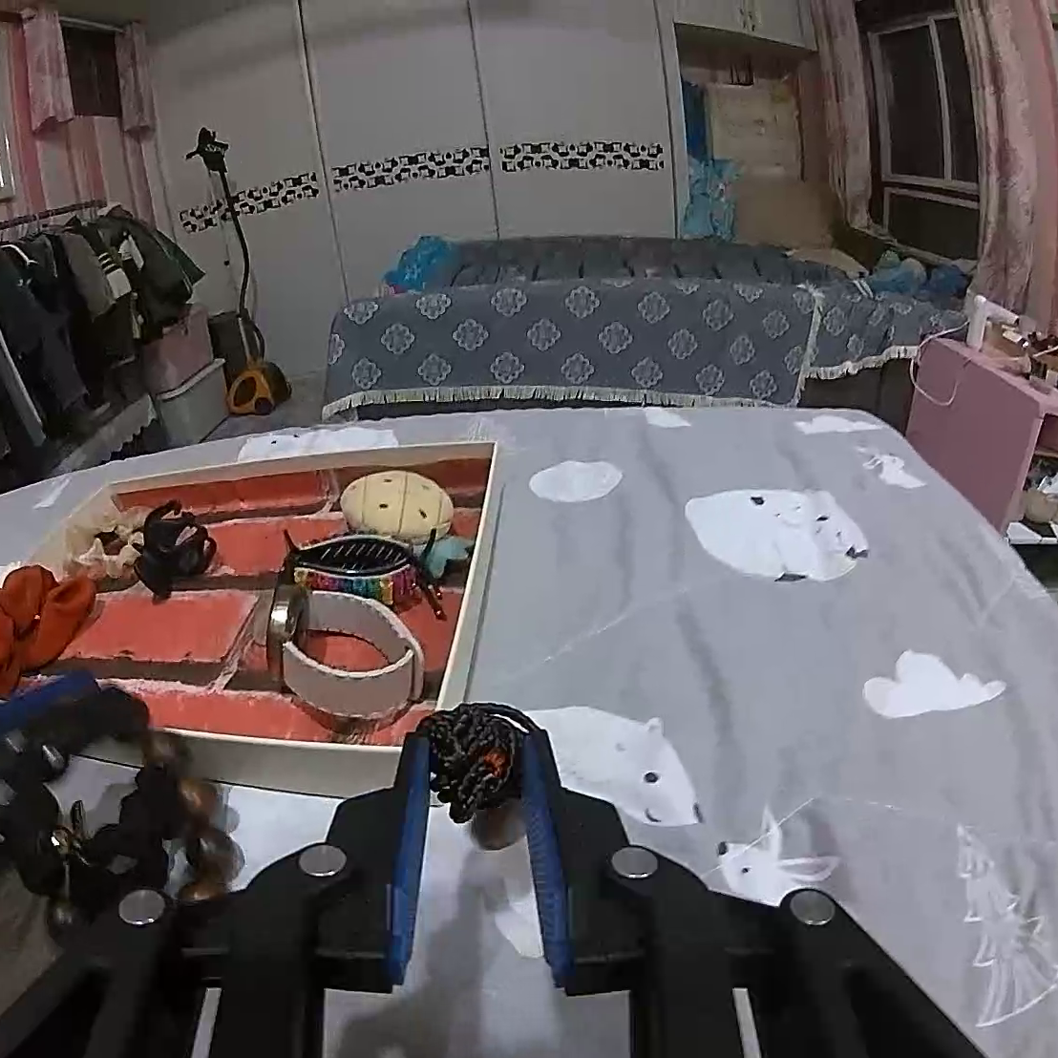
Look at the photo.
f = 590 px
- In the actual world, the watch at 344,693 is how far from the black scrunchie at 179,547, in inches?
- It comes to 6.9 in.
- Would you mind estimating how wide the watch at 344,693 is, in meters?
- 0.066 m or so.
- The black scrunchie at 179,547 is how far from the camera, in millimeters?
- 324 mm.
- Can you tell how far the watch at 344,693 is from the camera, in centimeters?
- Looks like 22.2 cm.
